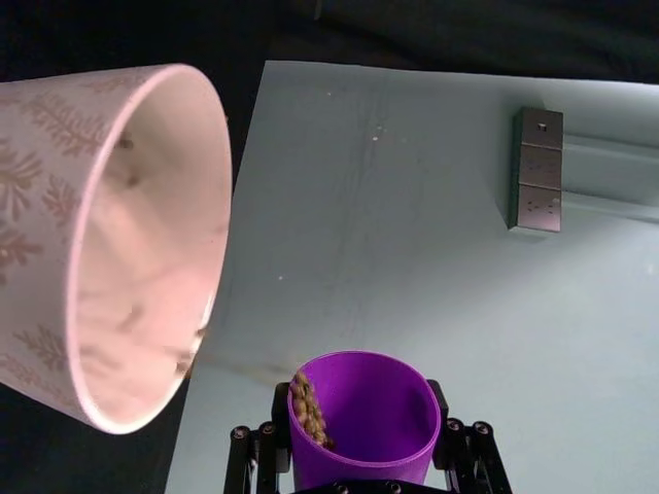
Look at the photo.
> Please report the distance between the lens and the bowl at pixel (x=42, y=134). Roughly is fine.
0.10 m.
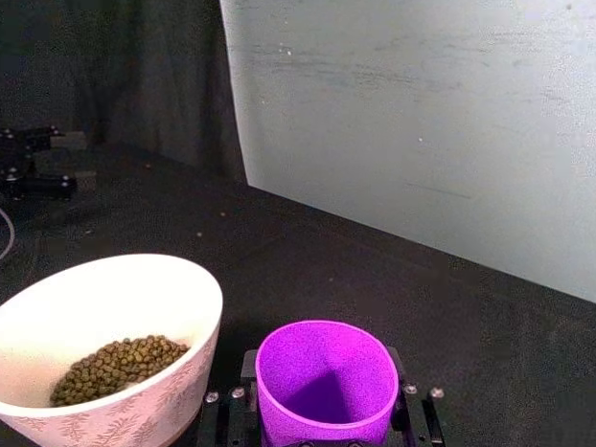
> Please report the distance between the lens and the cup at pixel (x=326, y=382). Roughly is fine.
0.16 m.
